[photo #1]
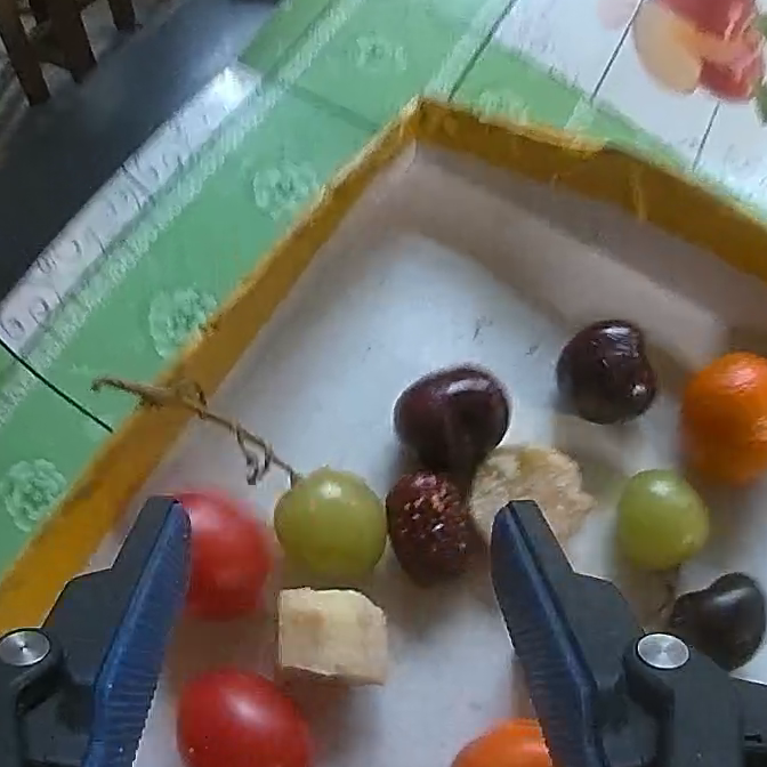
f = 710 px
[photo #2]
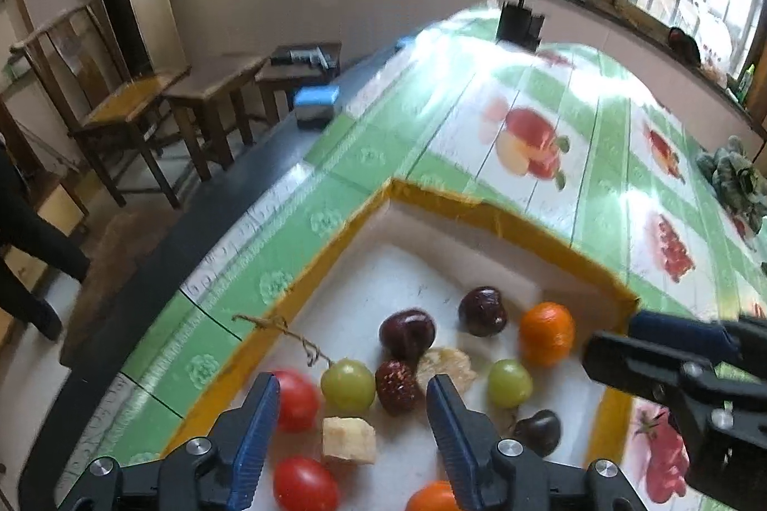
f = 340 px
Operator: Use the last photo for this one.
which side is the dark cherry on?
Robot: Right.
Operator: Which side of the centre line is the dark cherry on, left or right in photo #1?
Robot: Right.
